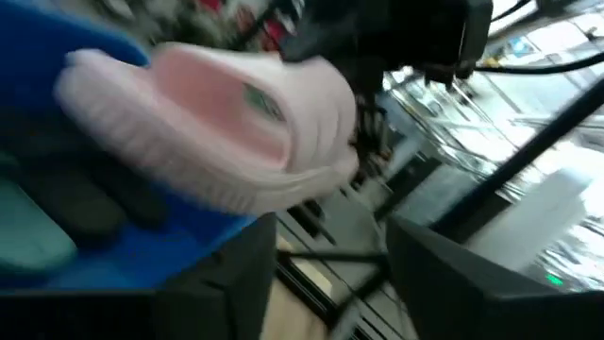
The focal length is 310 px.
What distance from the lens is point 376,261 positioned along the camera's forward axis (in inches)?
28.38

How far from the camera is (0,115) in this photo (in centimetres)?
45.7

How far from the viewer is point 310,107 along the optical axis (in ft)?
0.582

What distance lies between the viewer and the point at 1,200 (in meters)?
0.372

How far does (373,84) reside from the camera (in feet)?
0.775

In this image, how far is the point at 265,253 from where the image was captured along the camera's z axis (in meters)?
0.085

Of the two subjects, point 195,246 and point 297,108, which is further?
point 195,246

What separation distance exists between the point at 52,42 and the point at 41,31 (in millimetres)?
22

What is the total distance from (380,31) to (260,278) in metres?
0.206

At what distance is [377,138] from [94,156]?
50.3 centimetres

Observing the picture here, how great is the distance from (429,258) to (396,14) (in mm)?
213

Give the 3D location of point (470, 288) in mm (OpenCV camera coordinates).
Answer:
(33, 23, 60)

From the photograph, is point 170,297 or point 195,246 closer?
point 170,297

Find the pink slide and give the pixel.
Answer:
(217, 132)

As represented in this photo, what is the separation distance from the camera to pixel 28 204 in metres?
0.394

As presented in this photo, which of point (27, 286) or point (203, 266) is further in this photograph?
point (27, 286)

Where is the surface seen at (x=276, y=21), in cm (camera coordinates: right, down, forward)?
(-9.7, -52.8, 105.6)

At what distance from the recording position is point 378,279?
727 mm
